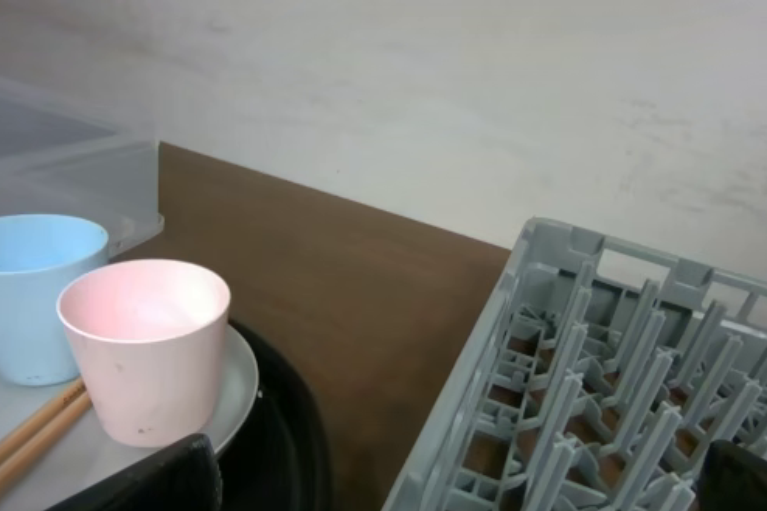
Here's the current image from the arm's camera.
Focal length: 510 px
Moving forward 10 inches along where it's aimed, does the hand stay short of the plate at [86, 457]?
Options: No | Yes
No
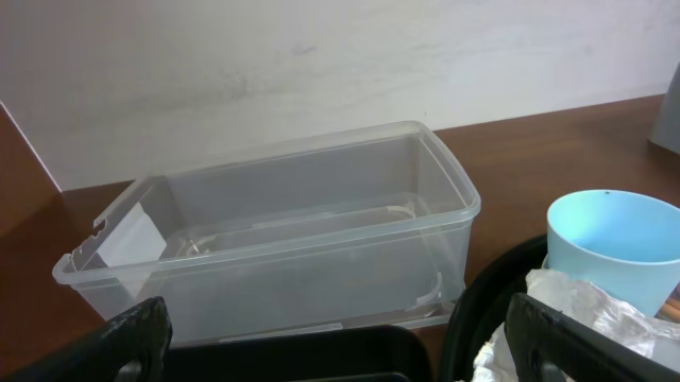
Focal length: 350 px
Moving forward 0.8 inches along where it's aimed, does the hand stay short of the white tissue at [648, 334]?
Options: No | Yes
Yes
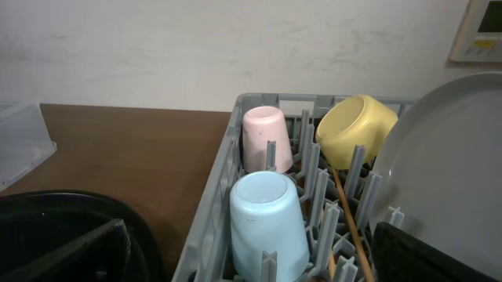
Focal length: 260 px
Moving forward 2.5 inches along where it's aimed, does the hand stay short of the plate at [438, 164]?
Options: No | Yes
Yes
